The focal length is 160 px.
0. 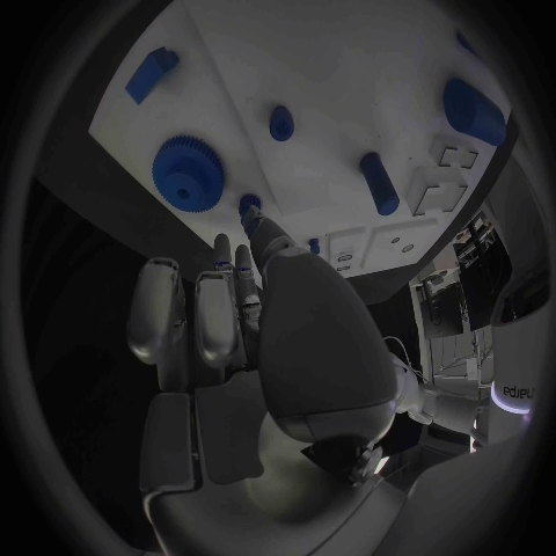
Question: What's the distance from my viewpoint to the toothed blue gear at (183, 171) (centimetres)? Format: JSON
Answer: {"answer_cm": 9.1}

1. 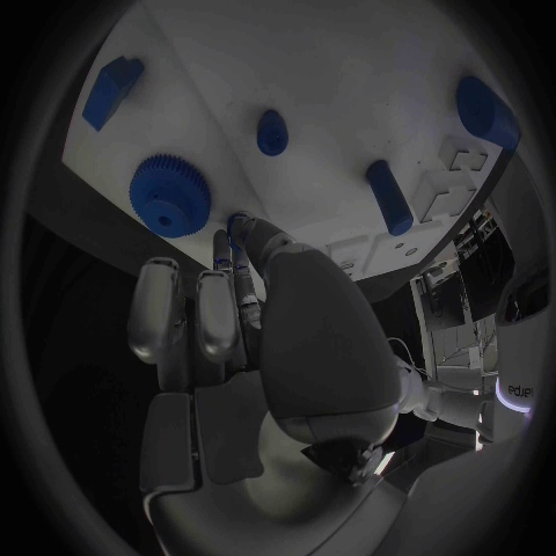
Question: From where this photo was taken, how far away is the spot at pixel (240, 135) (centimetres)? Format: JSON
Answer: {"answer_cm": 6.4}

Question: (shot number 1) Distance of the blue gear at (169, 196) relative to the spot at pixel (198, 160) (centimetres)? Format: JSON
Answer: {"answer_cm": 2.6}

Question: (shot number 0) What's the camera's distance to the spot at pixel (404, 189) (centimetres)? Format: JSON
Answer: {"answer_cm": 12.4}

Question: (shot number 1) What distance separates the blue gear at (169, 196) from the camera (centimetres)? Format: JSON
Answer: {"answer_cm": 8.0}

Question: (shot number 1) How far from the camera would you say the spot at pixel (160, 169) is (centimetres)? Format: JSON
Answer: {"answer_cm": 6.9}

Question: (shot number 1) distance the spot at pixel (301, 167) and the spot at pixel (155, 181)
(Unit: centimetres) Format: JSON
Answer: {"answer_cm": 9.1}

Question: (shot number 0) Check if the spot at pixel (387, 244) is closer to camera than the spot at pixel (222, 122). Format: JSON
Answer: {"answer": false}

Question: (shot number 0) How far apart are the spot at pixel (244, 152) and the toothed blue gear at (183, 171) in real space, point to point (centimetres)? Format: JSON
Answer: {"answer_cm": 4.7}

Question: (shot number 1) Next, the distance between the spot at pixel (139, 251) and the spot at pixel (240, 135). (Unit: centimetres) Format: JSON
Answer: {"answer_cm": 18.3}

